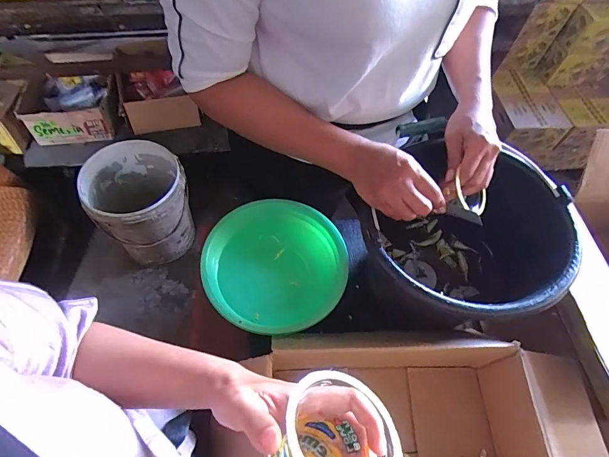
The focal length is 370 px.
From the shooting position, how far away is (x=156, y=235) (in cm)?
121.5

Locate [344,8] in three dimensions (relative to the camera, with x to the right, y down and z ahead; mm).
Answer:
(41, -224, 375)

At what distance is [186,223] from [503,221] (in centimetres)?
103.7

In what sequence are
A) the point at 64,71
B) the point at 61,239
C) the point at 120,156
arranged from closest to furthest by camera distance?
the point at 64,71
the point at 120,156
the point at 61,239

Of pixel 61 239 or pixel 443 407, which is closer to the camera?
pixel 443 407

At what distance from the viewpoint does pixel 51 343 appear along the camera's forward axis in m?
0.303

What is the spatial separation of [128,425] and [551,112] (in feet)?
5.537

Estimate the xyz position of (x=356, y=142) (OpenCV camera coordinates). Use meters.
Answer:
(0.068, -0.111, 0.478)

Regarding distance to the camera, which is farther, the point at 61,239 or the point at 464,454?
the point at 61,239

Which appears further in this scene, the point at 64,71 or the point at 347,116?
the point at 64,71

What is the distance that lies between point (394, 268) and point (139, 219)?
0.890 meters

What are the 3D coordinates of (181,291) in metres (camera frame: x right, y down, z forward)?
(-0.439, 0.225, 1.310)

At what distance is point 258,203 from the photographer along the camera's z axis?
0.643 m

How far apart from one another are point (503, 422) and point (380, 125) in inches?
19.02

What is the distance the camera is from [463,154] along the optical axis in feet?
1.576

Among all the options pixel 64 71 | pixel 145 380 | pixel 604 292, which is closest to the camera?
pixel 145 380

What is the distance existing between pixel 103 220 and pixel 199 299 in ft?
1.328

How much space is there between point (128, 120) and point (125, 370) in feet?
3.761

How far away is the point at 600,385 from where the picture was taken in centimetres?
60.6

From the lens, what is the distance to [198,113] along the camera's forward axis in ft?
4.135

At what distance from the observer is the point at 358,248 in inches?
28.08

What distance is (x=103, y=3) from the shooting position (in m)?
0.909

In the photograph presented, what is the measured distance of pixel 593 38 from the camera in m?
1.349
